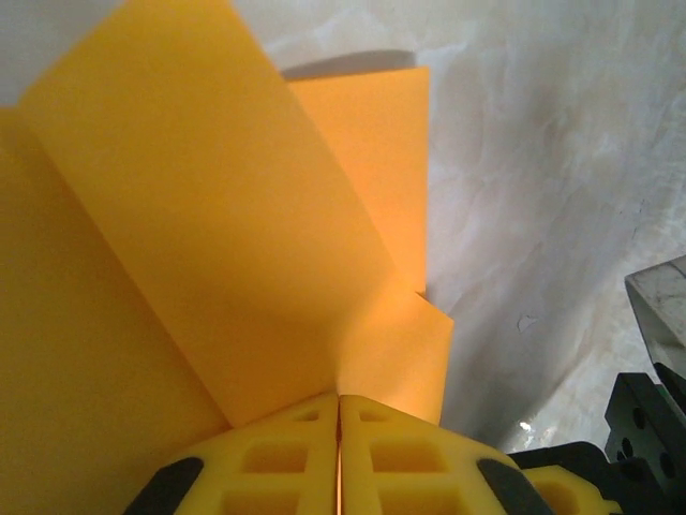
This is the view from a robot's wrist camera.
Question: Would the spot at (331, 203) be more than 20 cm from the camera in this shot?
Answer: no

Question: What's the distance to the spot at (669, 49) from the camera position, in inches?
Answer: Roughly 7.2 in from the viewpoint.

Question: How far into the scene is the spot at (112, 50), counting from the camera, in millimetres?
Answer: It's about 50 mm away.

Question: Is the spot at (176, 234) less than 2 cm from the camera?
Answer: no

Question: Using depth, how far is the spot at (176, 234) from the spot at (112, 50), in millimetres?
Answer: 24 mm

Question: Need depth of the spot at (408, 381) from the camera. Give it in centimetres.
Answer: 10.9 cm, roughly.

